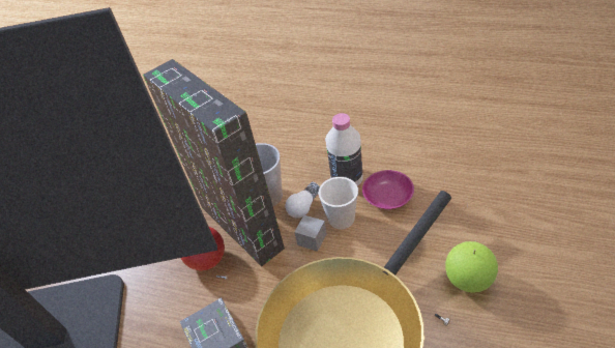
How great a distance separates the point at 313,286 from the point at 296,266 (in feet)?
0.187

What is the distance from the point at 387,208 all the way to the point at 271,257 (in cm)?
21.9

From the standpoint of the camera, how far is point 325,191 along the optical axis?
2.843ft

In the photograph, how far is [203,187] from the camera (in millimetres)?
848

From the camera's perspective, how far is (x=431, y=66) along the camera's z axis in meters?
1.172

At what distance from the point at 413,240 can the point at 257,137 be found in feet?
1.466

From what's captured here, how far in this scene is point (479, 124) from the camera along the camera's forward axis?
101.7 cm

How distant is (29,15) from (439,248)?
150.3 centimetres

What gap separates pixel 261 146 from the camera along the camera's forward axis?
910 mm

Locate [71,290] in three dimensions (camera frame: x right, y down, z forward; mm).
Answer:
(-399, 198, 853)

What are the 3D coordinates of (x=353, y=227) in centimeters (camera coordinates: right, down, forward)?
(8.2, 9.5, 87.9)

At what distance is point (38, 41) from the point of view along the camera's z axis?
1.517ft

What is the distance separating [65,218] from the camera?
62.8 centimetres

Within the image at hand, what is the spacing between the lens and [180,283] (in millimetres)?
846
